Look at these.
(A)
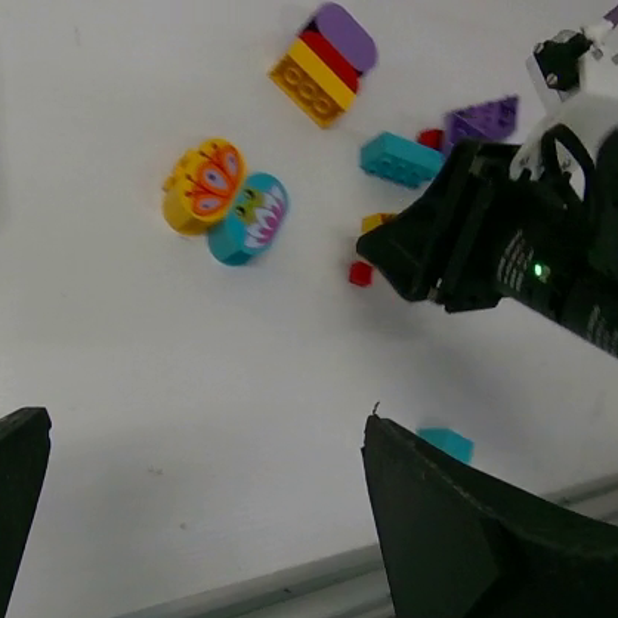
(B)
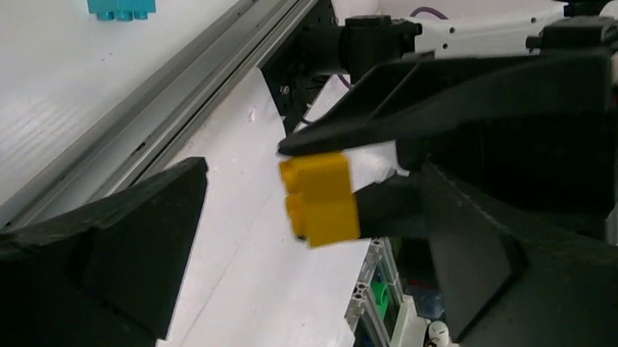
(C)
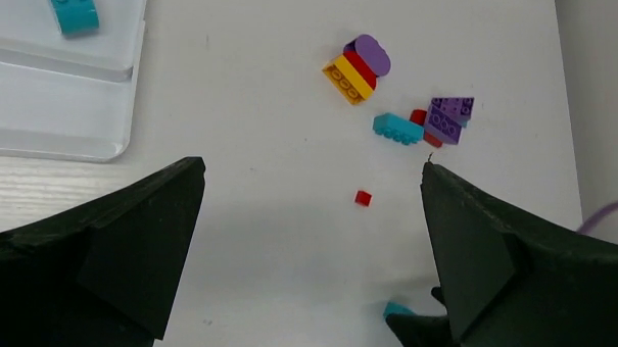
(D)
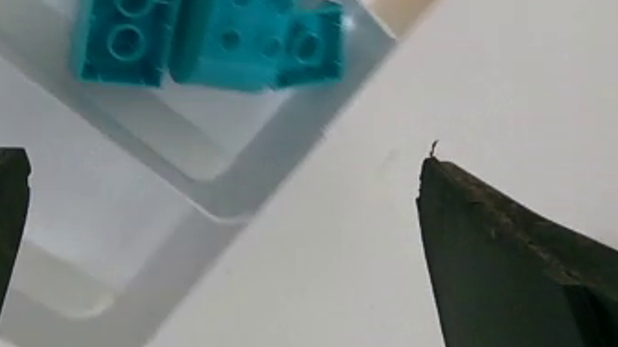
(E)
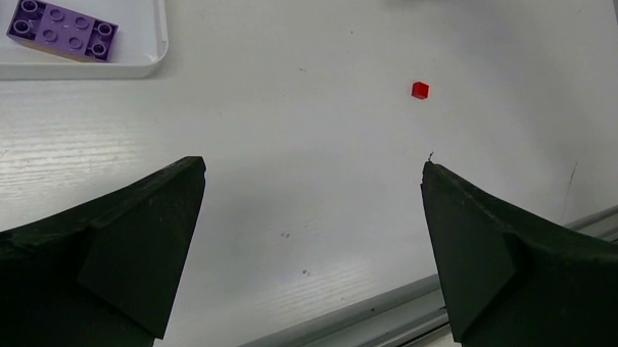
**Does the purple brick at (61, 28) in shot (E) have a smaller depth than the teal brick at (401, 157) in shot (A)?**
yes

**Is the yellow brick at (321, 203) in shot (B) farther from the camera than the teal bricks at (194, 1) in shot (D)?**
no

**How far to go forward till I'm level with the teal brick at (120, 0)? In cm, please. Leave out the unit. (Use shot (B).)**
14.8

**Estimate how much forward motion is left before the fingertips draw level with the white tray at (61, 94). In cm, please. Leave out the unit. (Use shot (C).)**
17.0

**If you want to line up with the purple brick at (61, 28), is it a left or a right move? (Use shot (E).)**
left

